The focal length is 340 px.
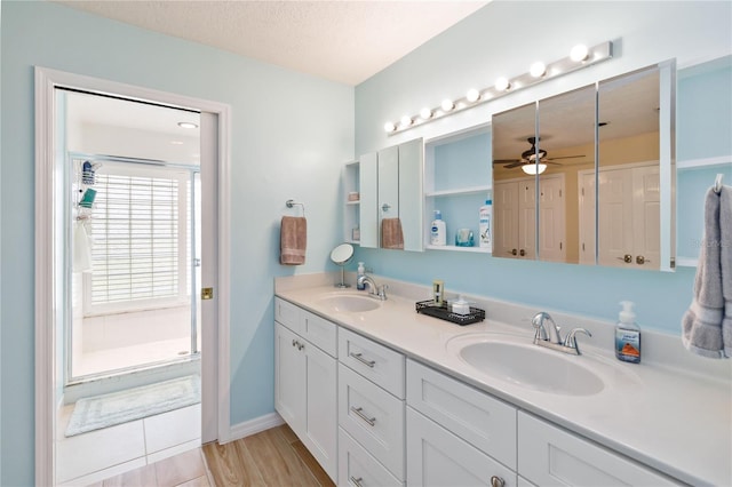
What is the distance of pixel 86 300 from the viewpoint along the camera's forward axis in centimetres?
305

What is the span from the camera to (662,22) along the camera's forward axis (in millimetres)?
1102

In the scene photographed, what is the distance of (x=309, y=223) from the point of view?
2375 mm

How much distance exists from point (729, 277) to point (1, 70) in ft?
8.52

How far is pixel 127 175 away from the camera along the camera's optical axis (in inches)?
124

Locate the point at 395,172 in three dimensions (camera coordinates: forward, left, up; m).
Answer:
(2.05, -0.17, 0.42)

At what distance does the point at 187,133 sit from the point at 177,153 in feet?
0.75

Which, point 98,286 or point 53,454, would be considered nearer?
point 53,454

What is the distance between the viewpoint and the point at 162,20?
1.75 m

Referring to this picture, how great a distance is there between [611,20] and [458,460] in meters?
1.55

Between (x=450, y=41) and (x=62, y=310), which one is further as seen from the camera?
(x=62, y=310)

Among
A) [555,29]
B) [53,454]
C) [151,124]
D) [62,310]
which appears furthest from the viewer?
[151,124]

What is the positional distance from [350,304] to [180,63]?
1.70 meters

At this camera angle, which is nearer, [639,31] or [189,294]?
[639,31]

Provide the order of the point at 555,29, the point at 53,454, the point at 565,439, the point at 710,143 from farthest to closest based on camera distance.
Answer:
the point at 53,454 → the point at 555,29 → the point at 710,143 → the point at 565,439

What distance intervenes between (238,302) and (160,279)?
177 cm

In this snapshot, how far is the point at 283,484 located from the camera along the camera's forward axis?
173 centimetres

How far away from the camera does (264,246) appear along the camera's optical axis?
2.21 meters

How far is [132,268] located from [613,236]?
12.1ft

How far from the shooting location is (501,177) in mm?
1476

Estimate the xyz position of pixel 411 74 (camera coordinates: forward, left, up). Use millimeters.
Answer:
(2057, -269, 1006)

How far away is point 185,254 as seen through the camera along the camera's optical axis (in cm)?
346

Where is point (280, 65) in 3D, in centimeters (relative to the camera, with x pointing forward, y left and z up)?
(224, 55, 115)
